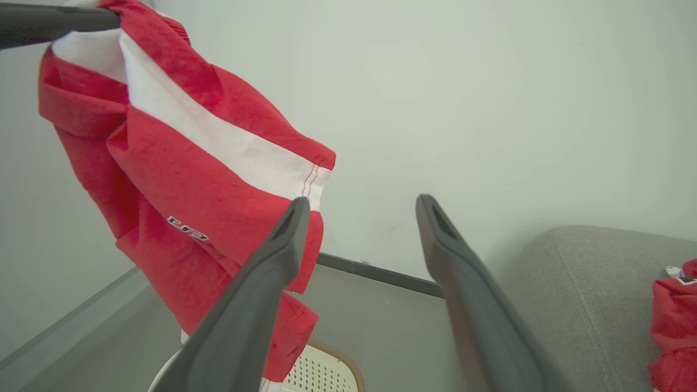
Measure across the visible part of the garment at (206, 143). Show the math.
True span ≈ 13.4 cm
Endpoints: (107, 222), (264, 97)
Span in the image = √((264 - 107)² + (222 - 97)²) = 201 px
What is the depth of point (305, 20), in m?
0.51
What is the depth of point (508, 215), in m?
0.54
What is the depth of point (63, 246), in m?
0.54
